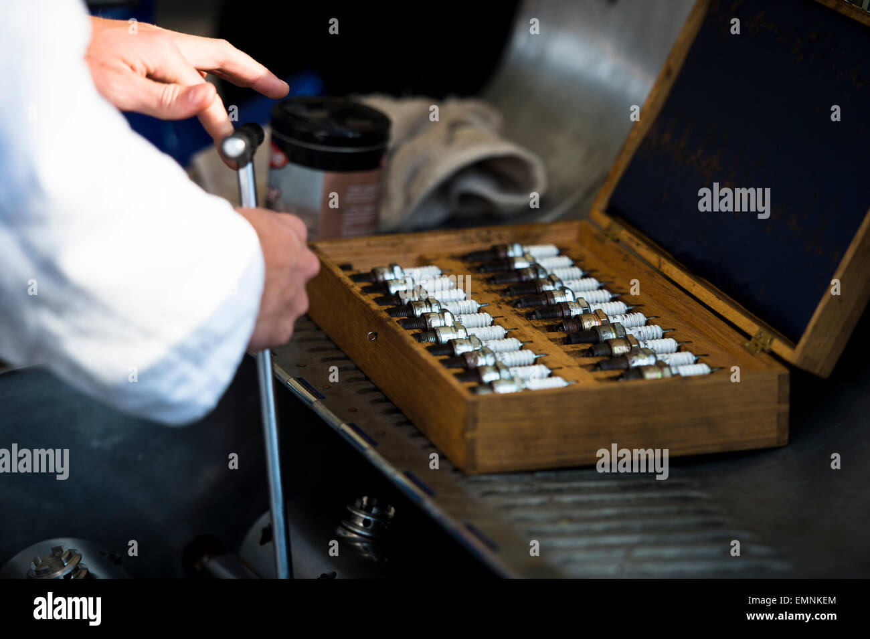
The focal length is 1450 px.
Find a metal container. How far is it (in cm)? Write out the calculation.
Pixel: (327, 163)
Opposite edges: (316, 98), (339, 237)
Span in pixels = √((339 - 316)² + (237 - 98)²) = 141 px
Actual span ≈ 11.7 cm
Distance = focal length · actual span / span in pixels = 1450 · 11.7 / 141 = 120.3 cm
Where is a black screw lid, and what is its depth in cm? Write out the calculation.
Pixel: (330, 122)
Opposite edges: (272, 115), (389, 130)
Span in pixels = √((389 - 272)² + (130 - 115)²) = 118 px
Actual span ≈ 9.8 cm
Distance = focal length · actual span / span in pixels = 1450 · 9.8 / 118 = 120.4 cm
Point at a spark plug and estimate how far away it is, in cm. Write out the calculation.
Pixel: (648, 360)
Opposite edges: (595, 365), (705, 356)
Span in pixels = √((705 - 595)² + (365 - 356)²) = 110 px
Actual span ≈ 7.2 cm
Distance = focal length · actual span / span in pixels = 1450 · 7.2 / 110 = 94.9 cm
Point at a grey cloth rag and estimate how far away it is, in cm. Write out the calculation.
Pixel: (452, 164)
Opposite edges: (389, 150), (545, 183)
Span in pixels = √((545 - 389)² + (183 - 150)²) = 159 px
Actual span ≈ 14.8 cm
Distance = focal length · actual span / span in pixels = 1450 · 14.8 / 159 = 135.0 cm
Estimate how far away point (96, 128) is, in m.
0.769
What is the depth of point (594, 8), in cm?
149.2
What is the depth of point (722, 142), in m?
1.051
